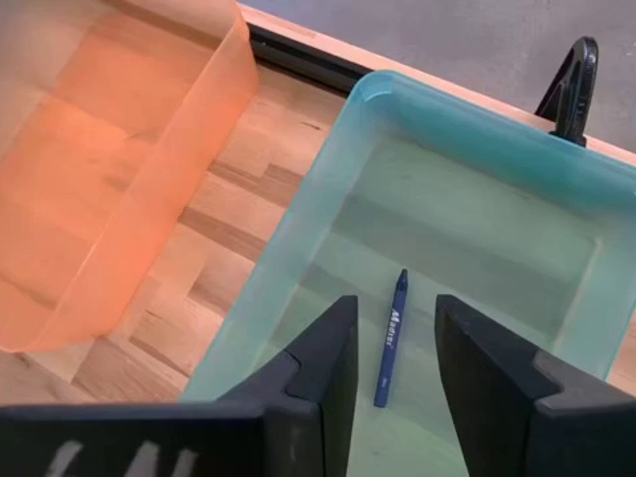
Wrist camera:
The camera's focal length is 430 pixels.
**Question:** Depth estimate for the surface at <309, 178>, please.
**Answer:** ~24.9 centimetres

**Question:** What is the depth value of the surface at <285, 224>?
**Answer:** ~24.4 centimetres

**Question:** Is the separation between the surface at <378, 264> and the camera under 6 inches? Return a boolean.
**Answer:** false

